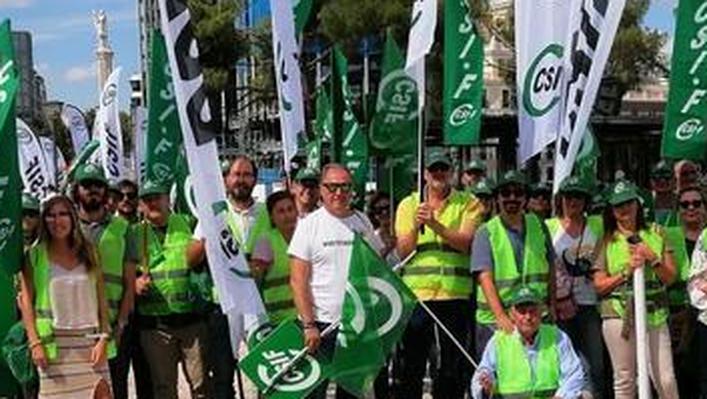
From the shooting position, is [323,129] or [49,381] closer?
[49,381]

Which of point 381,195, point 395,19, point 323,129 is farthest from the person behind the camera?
point 395,19

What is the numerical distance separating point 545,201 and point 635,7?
29.8 metres

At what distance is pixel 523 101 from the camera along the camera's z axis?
7476 mm

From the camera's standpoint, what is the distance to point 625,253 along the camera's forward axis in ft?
24.3

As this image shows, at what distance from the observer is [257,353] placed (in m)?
7.12

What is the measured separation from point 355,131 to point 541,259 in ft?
22.5

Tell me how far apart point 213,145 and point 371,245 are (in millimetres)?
1313

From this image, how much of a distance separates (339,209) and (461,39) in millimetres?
3726

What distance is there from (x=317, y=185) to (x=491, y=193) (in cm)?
125

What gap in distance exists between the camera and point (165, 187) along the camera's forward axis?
836cm

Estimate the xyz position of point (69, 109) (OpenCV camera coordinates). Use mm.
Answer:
(-4951, -1575, 19635)

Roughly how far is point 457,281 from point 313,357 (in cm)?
118

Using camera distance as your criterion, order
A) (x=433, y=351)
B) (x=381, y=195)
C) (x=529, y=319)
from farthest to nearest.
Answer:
(x=381, y=195), (x=433, y=351), (x=529, y=319)

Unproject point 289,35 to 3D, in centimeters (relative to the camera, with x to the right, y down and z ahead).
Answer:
(-49, -128, 867)

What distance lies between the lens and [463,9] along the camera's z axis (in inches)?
421

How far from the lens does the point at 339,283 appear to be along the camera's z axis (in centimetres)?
728

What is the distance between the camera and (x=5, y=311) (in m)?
7.16

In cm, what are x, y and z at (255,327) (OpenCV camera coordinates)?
(-64, 84, 735)

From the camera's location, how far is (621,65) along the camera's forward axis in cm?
3654

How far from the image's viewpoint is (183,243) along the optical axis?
26.3 feet

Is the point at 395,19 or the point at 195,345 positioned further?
the point at 395,19

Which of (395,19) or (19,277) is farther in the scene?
(395,19)
